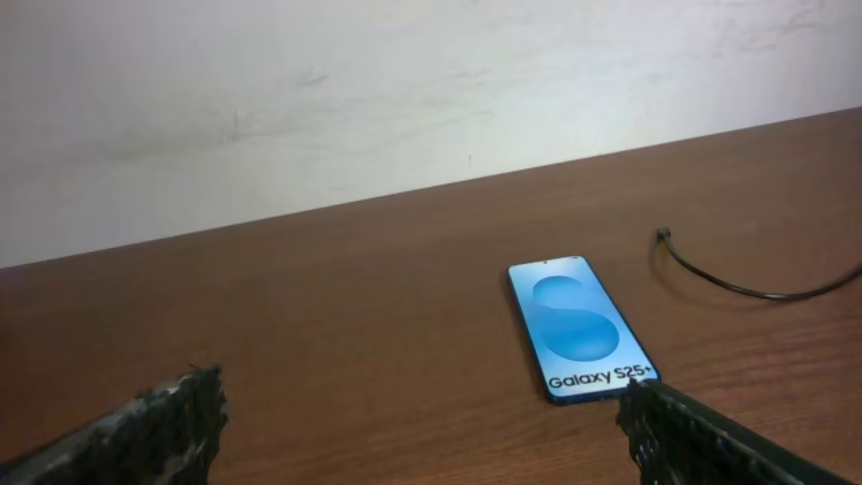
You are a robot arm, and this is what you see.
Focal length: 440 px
[request] Would moving the gripper 100 mm in its pointing direction leave it still before the phone seen at (590,354)? (Y/N)
[reply] Y
[request] Camera view: the phone seen at (590,354) left or right of the gripper?
[reply] right
